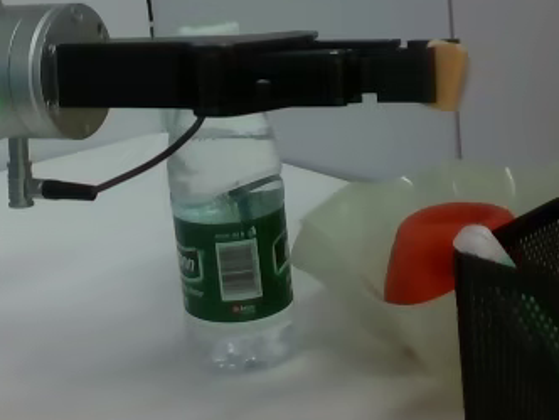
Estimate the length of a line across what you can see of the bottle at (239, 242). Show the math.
Physical span ≈ 5.6 cm
Endpoints: (179, 250), (287, 237)
Span in the image = √((287 - 179)² + (250 - 237)²) = 109 px
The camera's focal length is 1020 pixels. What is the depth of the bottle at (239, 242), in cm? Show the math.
Distance from the camera = focal length × physical span / span in the image = 1020 × 5.6 / 109 = 52.4 cm
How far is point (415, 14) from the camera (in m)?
0.737
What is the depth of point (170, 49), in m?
0.400
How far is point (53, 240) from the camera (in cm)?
77.3
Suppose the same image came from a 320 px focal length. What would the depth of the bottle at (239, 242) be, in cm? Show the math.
Distance from the camera = focal length × physical span / span in the image = 320 × 5.6 / 109 = 16.4 cm
